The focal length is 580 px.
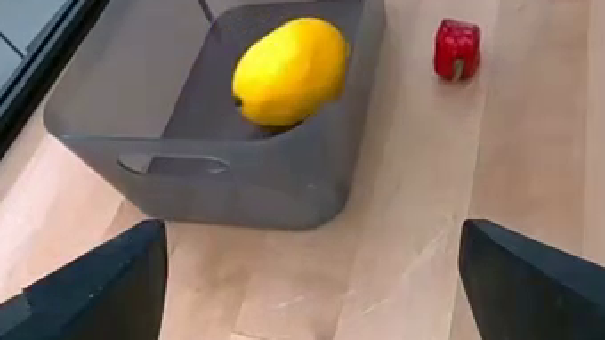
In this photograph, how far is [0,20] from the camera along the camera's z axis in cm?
214.8

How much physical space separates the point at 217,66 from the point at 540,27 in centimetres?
19.6

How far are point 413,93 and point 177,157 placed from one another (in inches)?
5.83

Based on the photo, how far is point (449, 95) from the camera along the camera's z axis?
1.049ft

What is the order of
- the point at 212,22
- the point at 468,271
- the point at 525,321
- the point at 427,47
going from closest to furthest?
the point at 525,321 → the point at 468,271 → the point at 427,47 → the point at 212,22

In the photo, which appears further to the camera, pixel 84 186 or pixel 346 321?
pixel 84 186

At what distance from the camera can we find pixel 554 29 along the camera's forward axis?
330 millimetres

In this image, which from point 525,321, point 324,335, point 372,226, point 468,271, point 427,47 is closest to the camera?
point 525,321

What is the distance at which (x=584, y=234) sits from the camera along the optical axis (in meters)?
0.256

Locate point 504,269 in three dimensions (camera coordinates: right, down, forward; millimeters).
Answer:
(31, 16, 93)

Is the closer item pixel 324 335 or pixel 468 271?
pixel 468 271

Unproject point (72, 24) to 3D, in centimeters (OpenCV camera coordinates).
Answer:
(-17.7, -11.2, 42.8)

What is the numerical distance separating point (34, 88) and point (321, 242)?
0.836 feet

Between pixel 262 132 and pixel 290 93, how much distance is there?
0.057m

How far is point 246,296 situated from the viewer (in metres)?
0.276

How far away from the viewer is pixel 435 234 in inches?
10.74

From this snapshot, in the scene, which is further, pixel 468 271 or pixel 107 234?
pixel 107 234

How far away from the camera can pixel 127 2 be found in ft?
1.095

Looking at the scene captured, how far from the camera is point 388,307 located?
25.7 cm

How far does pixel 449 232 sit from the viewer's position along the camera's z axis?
0.892 feet

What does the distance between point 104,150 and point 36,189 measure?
0.126 m

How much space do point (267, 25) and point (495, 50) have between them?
14.9 centimetres

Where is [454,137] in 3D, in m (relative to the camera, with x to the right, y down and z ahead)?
(0.078, -0.017, 0.302)
